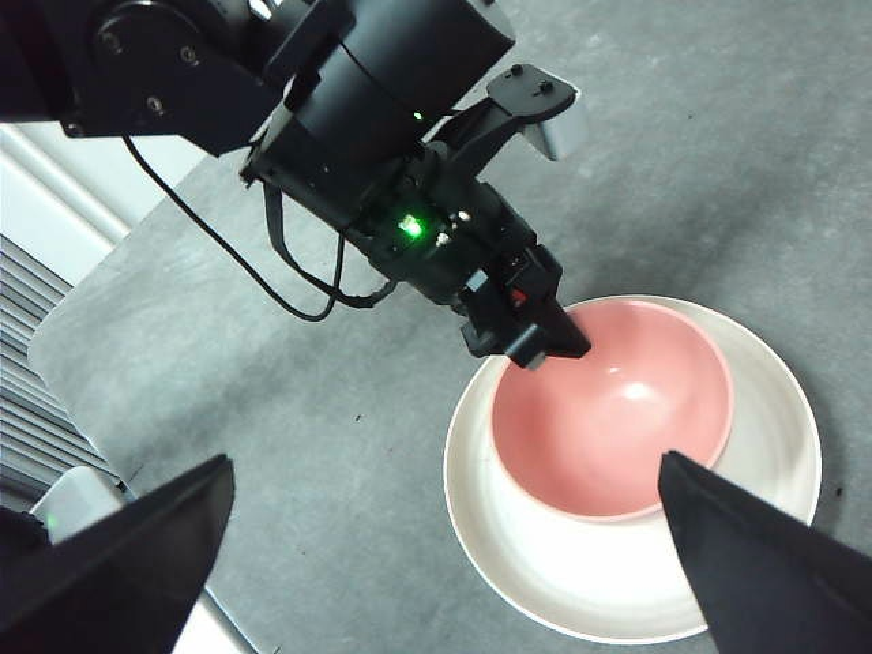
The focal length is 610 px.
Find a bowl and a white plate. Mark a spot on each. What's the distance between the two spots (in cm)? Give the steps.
Bowl: pixel (582, 428), depth ≈ 36.9 cm
White plate: pixel (597, 582), depth ≈ 32.3 cm
Offset in the image plane ≈ 7.3 cm
Depth offset = 36.9 - 32.3 = 4.6 cm
Total distance = sqrt(offset in the image plane^2 + depth offset^2) = sqrt(7.3^2 + 4.6^2) = 8.6 cm
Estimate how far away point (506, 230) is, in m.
0.28
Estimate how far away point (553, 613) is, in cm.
31.3
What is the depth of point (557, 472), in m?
0.35
